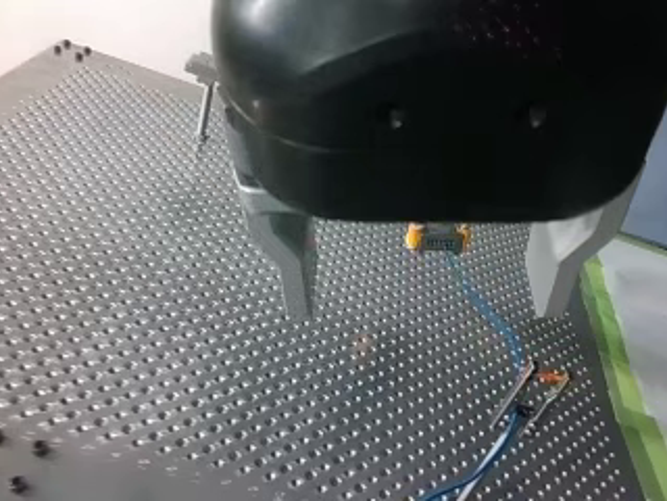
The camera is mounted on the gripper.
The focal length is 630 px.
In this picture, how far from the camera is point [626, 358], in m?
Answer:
0.741 m.
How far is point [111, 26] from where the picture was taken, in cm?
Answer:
124.3 cm.
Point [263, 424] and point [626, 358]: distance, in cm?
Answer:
46.8 cm.
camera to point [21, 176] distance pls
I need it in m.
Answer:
0.688 m.
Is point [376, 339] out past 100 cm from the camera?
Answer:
No.
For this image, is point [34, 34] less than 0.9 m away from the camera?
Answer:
No.
